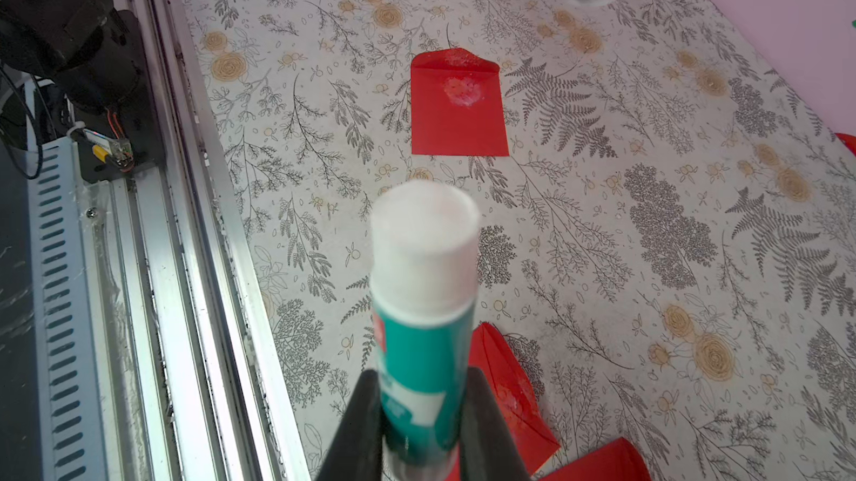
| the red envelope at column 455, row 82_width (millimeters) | 104 |
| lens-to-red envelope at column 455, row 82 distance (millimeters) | 414 |
